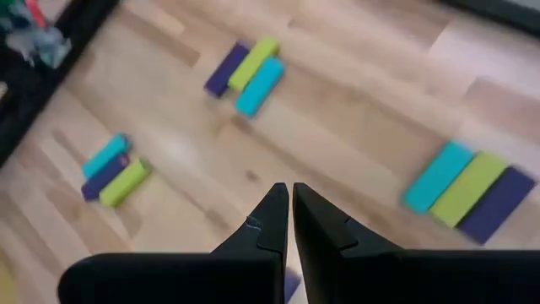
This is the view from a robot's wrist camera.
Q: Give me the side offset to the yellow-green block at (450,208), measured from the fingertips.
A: 15.7 cm to the right
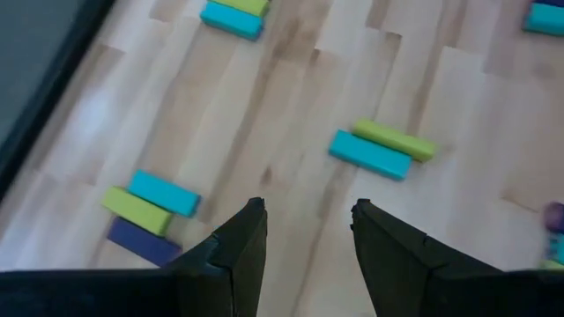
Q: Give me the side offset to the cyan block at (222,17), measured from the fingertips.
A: 8.3 cm to the left
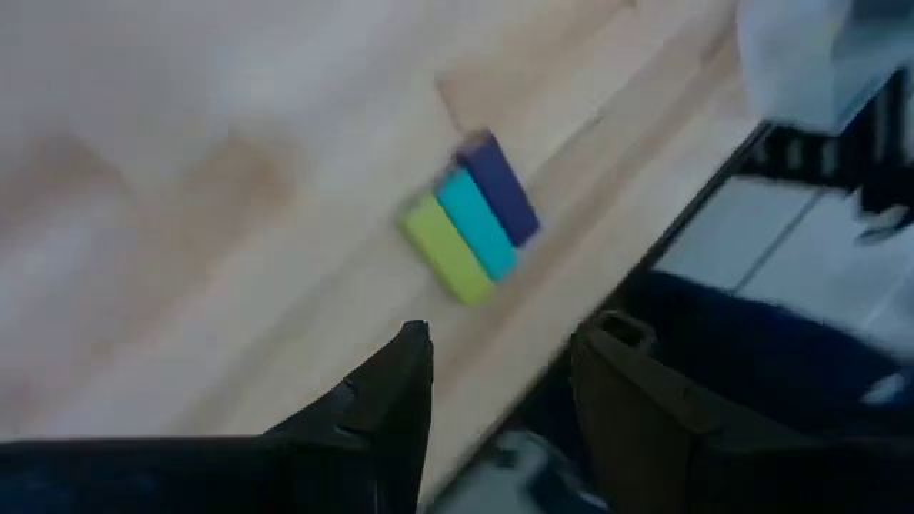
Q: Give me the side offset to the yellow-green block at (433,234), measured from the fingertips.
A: 2.7 cm to the left
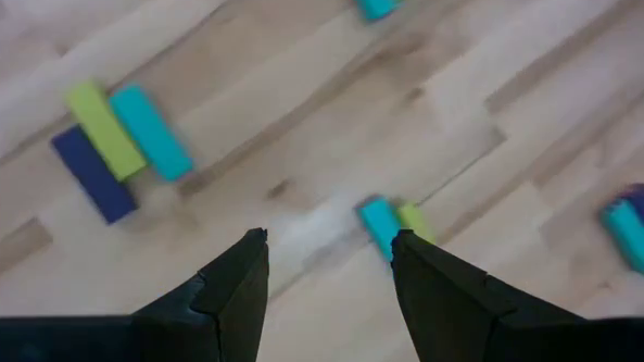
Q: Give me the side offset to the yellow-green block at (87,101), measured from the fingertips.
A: 16.7 cm to the left
